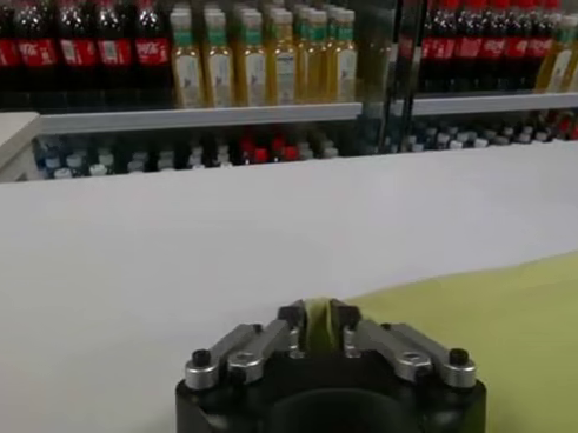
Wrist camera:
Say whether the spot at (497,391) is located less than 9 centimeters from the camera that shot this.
no
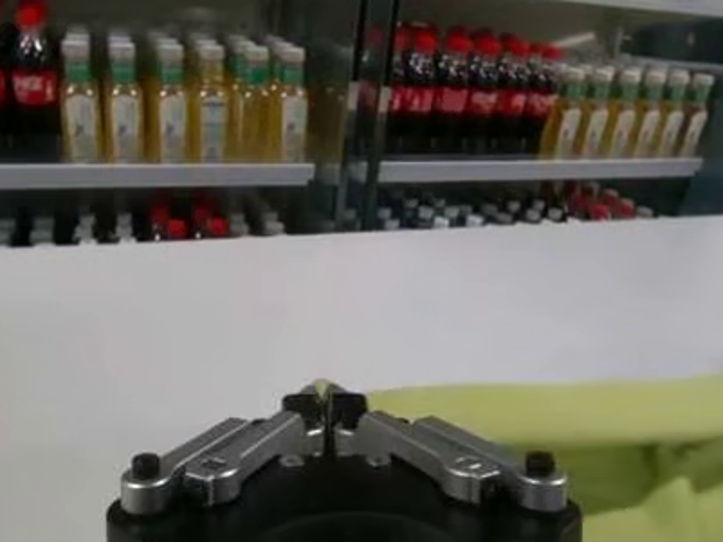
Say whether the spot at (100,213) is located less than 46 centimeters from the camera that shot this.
no
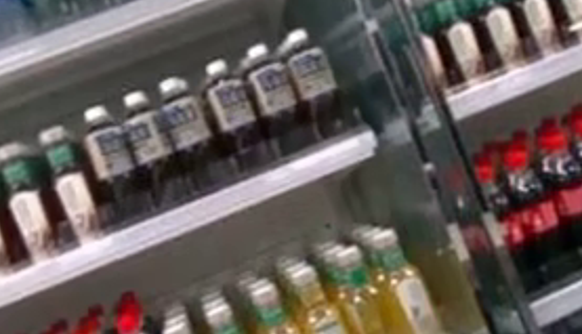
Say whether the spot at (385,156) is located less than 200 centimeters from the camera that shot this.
yes
